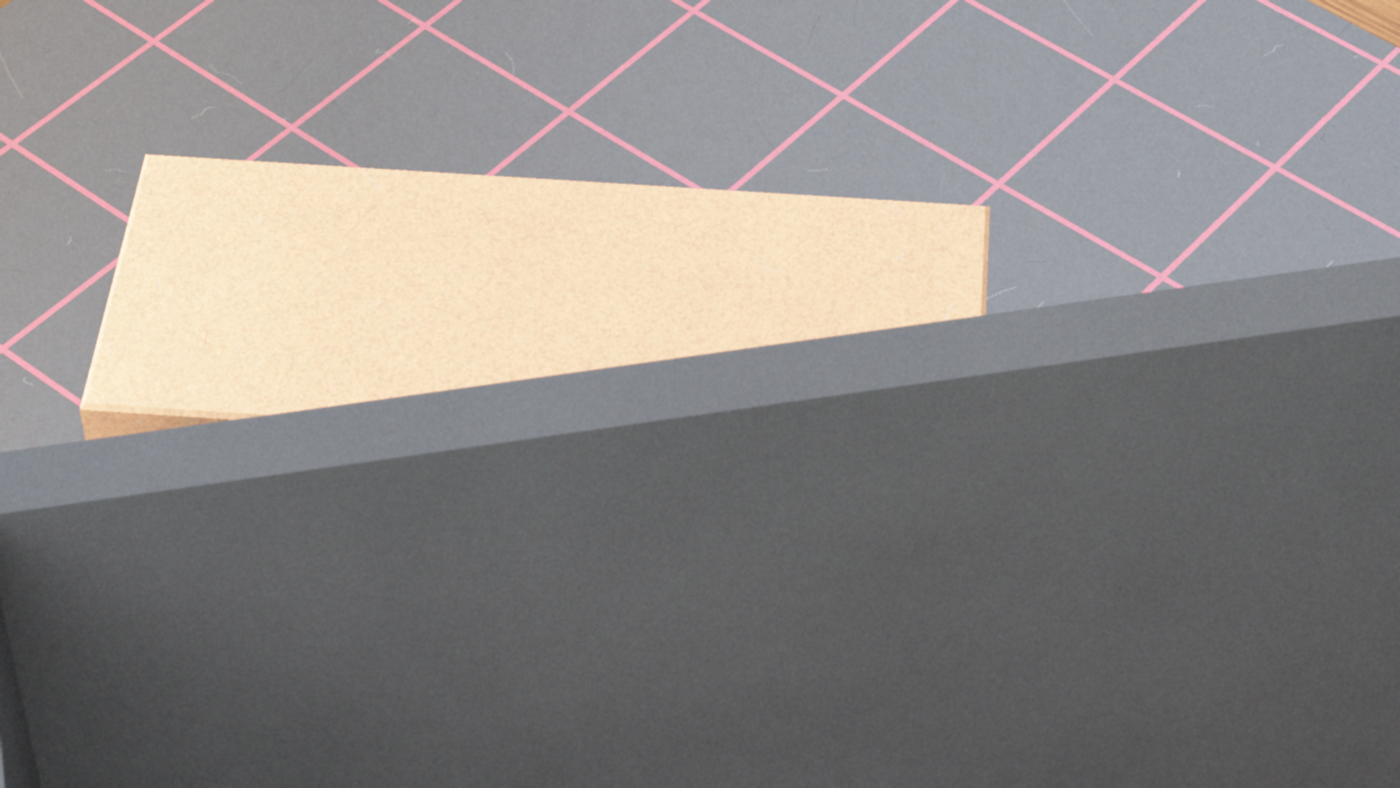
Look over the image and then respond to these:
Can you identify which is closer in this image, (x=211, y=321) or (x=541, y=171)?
(x=211, y=321)

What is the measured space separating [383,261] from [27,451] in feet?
0.664

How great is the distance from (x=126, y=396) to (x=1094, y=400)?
213 mm

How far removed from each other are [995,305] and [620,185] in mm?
130

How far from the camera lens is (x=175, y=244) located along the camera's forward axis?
60.9cm

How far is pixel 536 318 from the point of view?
0.598 meters

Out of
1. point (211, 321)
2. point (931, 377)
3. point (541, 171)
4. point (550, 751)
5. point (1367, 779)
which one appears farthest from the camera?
point (541, 171)

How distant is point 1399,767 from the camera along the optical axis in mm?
493

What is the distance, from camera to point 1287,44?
30.54 inches

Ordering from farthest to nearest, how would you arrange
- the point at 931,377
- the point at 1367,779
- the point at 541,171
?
the point at 541,171
the point at 1367,779
the point at 931,377

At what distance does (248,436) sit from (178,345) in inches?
7.41

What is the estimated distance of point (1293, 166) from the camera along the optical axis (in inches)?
29.58

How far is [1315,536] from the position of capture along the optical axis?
0.451 metres

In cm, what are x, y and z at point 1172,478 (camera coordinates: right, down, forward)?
(5.7, 1.0, 43.7)

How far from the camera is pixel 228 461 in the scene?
0.406 metres

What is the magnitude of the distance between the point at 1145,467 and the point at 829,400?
0.044 m

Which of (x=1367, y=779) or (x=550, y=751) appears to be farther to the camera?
(x=1367, y=779)

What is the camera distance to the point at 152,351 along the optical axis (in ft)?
1.944

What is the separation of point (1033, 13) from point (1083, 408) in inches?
14.51

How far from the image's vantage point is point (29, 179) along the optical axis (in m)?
0.746

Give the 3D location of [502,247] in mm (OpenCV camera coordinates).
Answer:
(-33, -24, 609)

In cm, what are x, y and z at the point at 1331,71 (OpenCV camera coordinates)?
(13.3, -6.8, 77.0)
